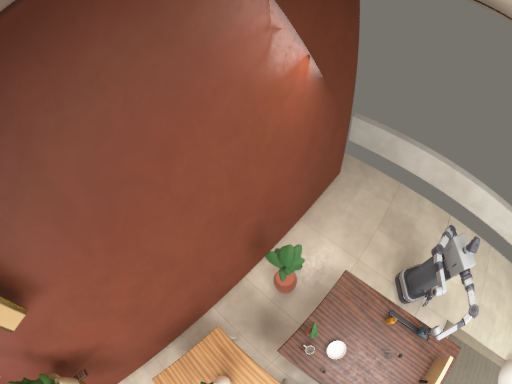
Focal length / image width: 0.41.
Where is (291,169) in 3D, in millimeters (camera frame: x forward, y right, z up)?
(2107, 362, 229)

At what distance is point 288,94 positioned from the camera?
1465 mm

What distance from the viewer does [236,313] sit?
239.8cm

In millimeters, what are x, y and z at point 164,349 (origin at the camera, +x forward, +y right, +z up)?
(2112, -1254, -2159)

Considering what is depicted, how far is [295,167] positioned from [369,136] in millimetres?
2553

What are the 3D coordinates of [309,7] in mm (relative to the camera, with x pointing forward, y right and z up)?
(1084, 393, 1357)

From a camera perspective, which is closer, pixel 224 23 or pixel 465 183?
pixel 224 23

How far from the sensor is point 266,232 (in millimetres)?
2450

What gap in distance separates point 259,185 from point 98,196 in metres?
1.278

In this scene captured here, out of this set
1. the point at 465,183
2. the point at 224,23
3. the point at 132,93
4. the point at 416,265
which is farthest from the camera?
the point at 465,183

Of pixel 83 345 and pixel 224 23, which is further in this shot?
pixel 83 345

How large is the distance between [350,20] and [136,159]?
7.607ft

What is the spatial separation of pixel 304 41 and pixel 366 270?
2.773 meters

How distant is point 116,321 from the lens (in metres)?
1.242

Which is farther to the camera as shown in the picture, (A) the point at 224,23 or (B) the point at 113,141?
(A) the point at 224,23

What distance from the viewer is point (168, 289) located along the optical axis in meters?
1.578

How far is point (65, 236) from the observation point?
2.376 feet

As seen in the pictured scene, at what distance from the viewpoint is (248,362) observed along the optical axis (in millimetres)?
1460

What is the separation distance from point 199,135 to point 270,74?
627 mm

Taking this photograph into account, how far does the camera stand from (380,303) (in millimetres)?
1578

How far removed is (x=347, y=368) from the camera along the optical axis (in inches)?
49.72

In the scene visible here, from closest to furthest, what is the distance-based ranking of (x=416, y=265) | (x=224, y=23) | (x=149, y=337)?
(x=224, y=23) < (x=149, y=337) < (x=416, y=265)

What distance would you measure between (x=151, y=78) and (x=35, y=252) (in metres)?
1.034
